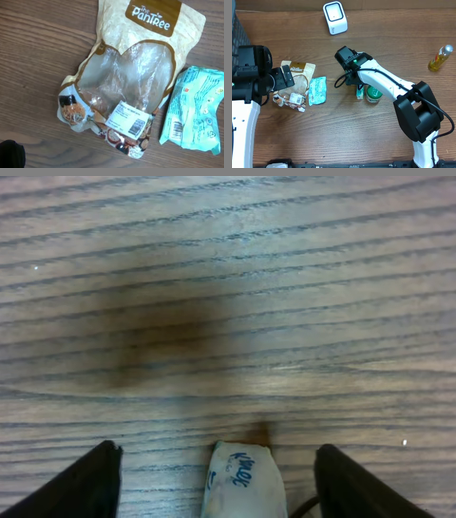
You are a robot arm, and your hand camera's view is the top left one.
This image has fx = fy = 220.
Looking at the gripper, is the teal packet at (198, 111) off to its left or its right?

right

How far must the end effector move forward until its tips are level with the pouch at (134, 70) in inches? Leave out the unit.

7.3

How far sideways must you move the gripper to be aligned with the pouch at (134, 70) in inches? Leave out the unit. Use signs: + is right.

+0.5

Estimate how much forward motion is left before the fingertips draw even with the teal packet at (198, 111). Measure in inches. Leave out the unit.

6.7

